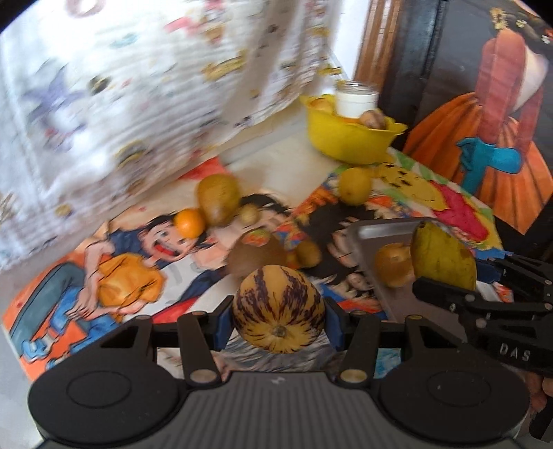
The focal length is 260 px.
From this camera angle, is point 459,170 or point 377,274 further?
point 459,170

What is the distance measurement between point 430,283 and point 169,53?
0.276 meters

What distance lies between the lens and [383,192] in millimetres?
417

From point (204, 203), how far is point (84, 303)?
0.547 feet

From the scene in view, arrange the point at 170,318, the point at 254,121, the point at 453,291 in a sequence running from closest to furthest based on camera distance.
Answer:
the point at 453,291 → the point at 170,318 → the point at 254,121

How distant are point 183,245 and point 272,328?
180 millimetres

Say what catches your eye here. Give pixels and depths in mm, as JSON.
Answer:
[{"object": "round striped melon", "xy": [278, 312], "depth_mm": 122}]

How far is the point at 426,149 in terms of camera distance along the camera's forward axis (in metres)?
0.707

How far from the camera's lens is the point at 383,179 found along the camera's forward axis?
0.469 metres

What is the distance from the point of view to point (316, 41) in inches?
14.66

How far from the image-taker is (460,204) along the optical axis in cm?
46.1

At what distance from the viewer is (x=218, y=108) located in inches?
10.20

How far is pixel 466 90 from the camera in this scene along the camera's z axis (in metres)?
0.518

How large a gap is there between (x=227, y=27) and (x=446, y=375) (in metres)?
0.304

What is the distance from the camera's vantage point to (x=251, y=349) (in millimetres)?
195

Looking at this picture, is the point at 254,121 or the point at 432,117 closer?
the point at 254,121

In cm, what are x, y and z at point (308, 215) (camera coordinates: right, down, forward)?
(4.0, -3.2, 34.0)

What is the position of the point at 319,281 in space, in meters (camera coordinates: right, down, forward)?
(0.042, 0.043, 0.261)
